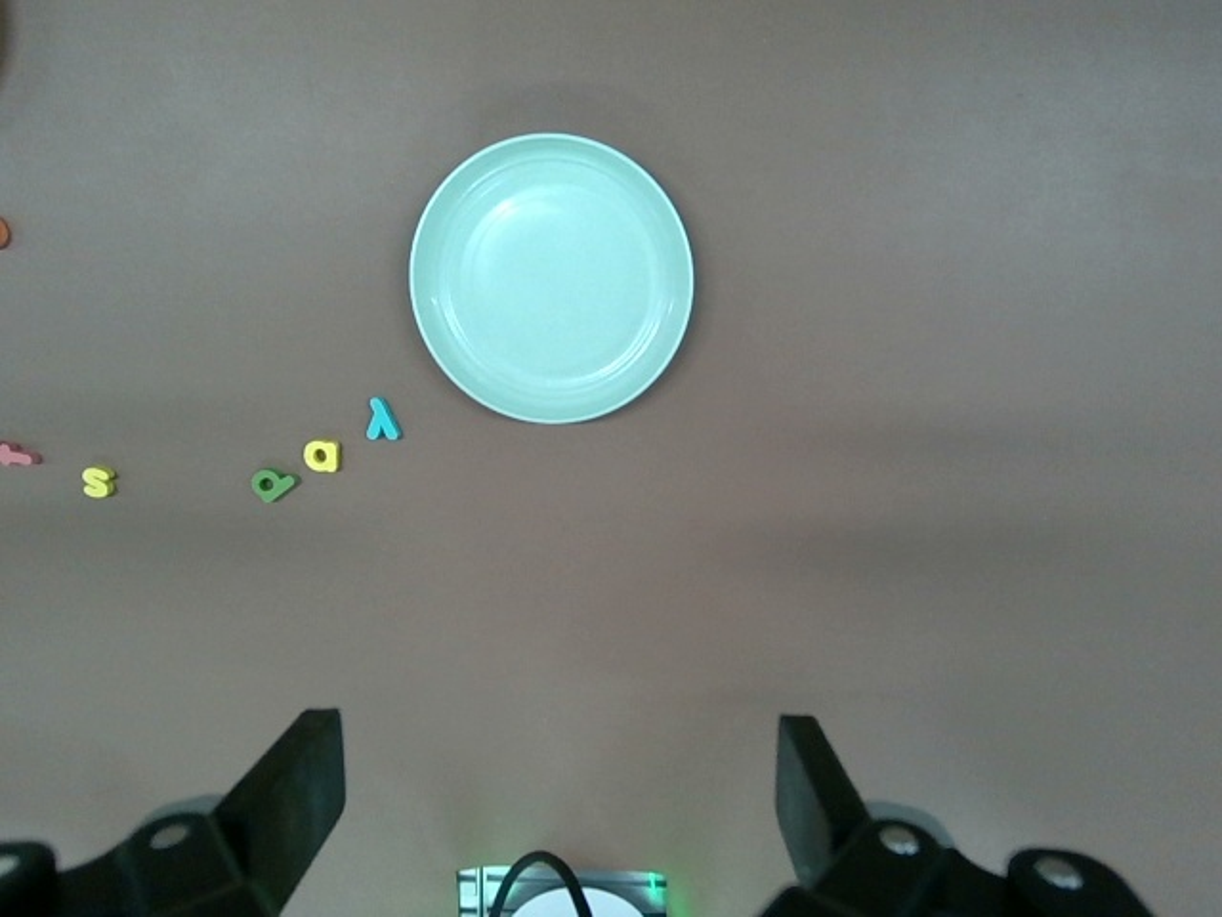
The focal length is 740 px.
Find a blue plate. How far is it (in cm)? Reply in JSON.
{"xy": [548, 272], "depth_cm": 53.2}
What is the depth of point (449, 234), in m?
0.52
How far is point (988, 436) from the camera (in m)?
0.57
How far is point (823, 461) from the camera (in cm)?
57.3
